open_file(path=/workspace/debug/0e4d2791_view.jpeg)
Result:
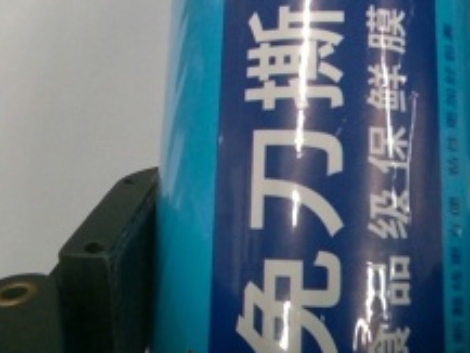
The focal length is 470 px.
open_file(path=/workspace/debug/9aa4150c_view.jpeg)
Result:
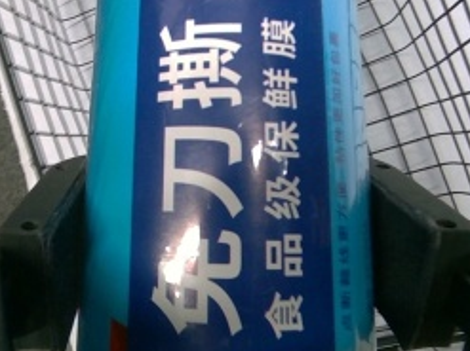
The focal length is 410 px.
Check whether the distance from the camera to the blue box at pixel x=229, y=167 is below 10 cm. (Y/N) Y
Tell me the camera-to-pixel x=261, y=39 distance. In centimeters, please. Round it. Close to 7 cm.
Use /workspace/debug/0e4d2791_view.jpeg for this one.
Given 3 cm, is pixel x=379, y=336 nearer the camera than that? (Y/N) N
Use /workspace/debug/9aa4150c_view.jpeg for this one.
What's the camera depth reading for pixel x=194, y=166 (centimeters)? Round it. Pixel x=194, y=166 sits about 6 cm away.
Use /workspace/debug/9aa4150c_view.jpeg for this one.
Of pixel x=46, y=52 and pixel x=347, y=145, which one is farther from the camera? Pixel x=46, y=52 is the more distant one.
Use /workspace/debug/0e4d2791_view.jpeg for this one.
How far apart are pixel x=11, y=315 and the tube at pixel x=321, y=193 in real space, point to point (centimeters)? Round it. They're about 4 cm apart.
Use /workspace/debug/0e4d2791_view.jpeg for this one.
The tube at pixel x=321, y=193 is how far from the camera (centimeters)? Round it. I'd say 6 cm.
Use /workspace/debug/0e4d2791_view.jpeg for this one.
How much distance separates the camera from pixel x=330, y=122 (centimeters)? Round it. Estimated at 7 cm.
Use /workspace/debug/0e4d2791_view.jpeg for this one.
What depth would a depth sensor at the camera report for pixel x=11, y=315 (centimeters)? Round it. 6 cm from the camera.
